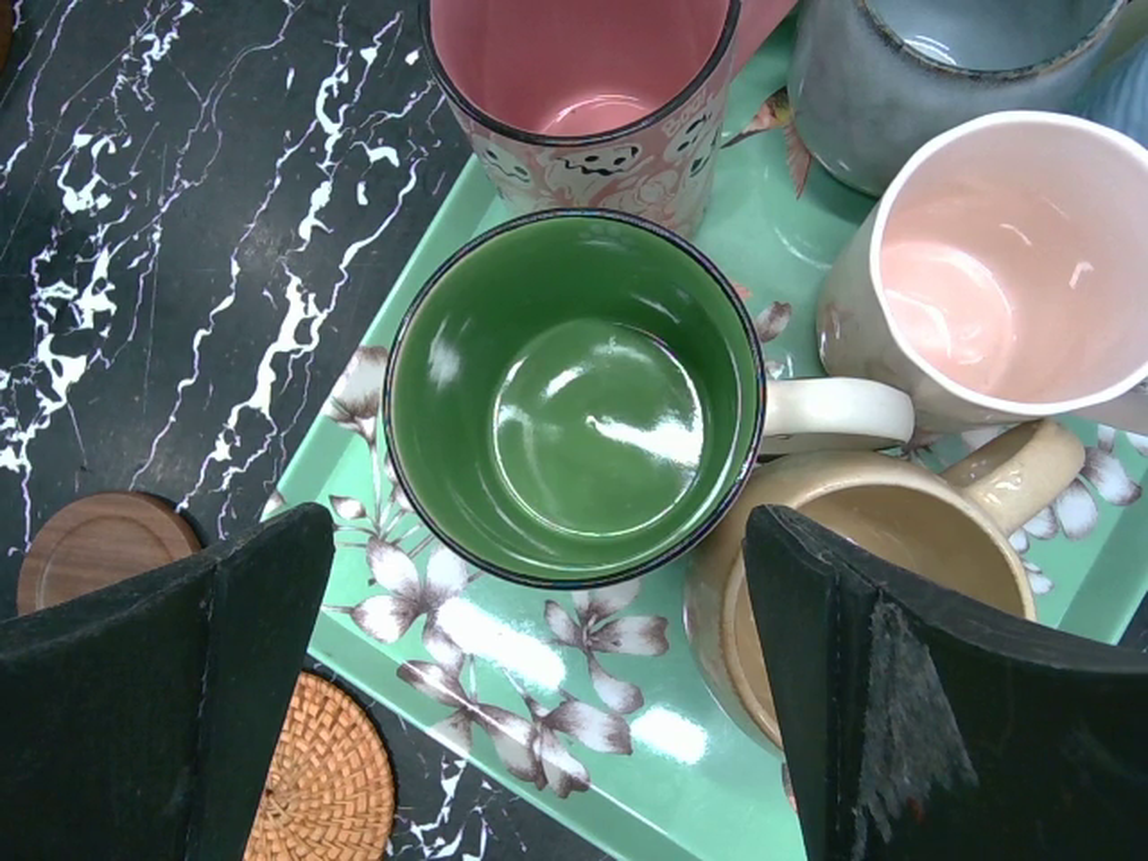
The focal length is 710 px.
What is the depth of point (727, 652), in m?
0.195
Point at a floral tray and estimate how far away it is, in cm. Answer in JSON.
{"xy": [571, 695], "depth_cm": 28.6}
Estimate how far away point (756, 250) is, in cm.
29.3
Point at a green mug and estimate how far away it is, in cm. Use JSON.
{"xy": [583, 408], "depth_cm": 28.3}
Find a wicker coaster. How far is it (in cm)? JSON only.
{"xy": [329, 797], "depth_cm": 29.3}
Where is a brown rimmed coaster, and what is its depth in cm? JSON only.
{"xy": [101, 539], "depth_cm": 31.4}
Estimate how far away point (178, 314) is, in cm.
32.4
